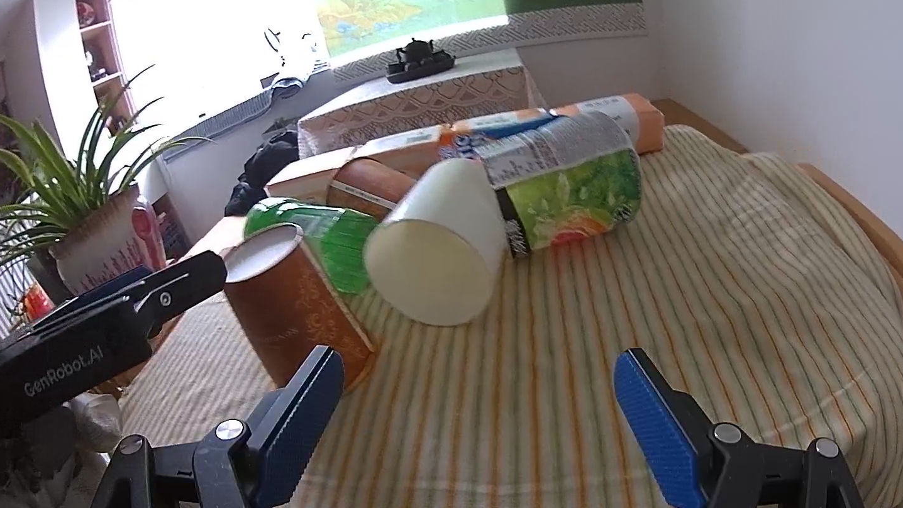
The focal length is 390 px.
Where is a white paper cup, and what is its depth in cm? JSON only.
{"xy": [435, 255], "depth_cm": 20.1}
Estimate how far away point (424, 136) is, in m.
0.427
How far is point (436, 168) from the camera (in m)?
0.258
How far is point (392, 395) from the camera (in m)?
0.191
